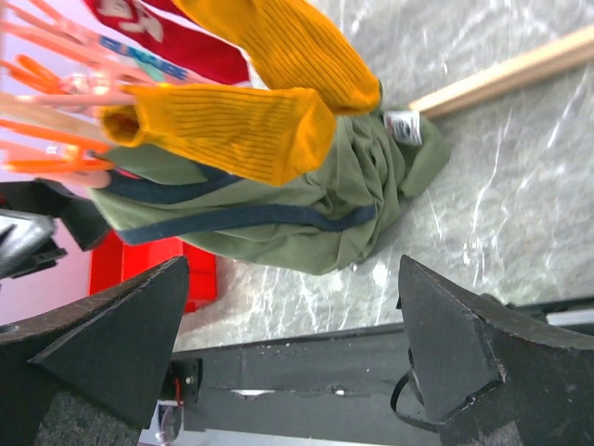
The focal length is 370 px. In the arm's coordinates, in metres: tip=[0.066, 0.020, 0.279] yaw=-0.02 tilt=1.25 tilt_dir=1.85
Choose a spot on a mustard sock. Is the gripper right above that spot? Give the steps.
Mustard sock: at (266, 137)
Spot straight below the gripper: (496, 295)
Offset right in the image ≈ -0.046 m
Offset up in the image ≈ 0.084 m
Image right, in the arm's axes = (cos(yaw), sin(yaw)) = (cos(-0.02), sin(-0.02)) = (1.000, -0.020)
Image up, in the arm's axes = (-sin(yaw), cos(yaw)) = (0.020, 1.000)
Move = offset right × image right + offset up × image up = -0.046 × (1.000, -0.020) + 0.084 × (0.020, 1.000) = (-0.044, 0.085) m
Goal = tip + move = (0.066, 0.020) + (-0.044, 0.085) = (0.022, 0.105) m
Length of the move = √((-0.044)² + 0.085²) = 0.096 m
Lined up (within 0.02 m)? 0.096 ≥ 0.02, so no
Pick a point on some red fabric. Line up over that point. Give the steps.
Red fabric: at (188, 48)
Spot straight below the gripper: (496, 295)
Offset right in the image ≈ -0.283 m
Offset up in the image ≈ 0.323 m
Image right, in the arm's axes = (cos(yaw), sin(yaw)) = (cos(-0.02), sin(-0.02)) = (1.000, -0.020)
Image up, in the arm's axes = (-sin(yaw), cos(yaw)) = (0.020, 1.000)
Move = offset right × image right + offset up × image up = -0.283 × (1.000, -0.020) + 0.323 × (0.020, 1.000) = (-0.277, 0.329) m
Goal = tip + move = (0.066, 0.020) + (-0.277, 0.329) = (-0.211, 0.349) m
Length of the move = √((-0.277)² + 0.329²) = 0.430 m
Lined up to begin with (within 0.02 m)? 0.430 ≥ 0.02, so no
